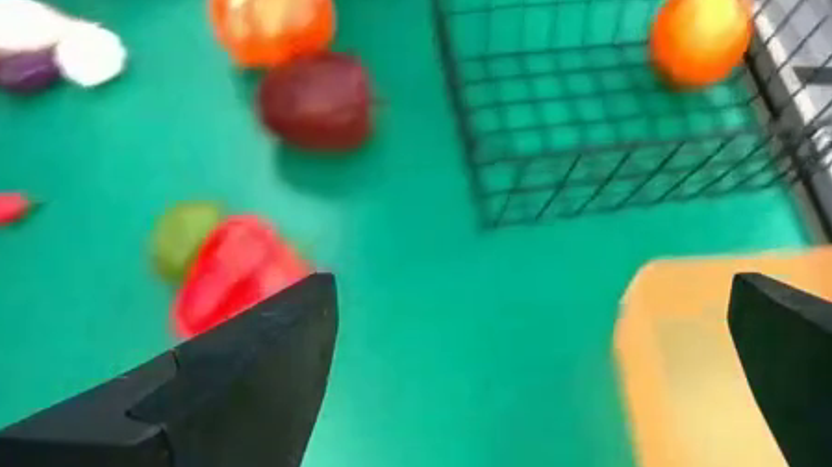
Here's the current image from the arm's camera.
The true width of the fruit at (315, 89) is 7.2cm.
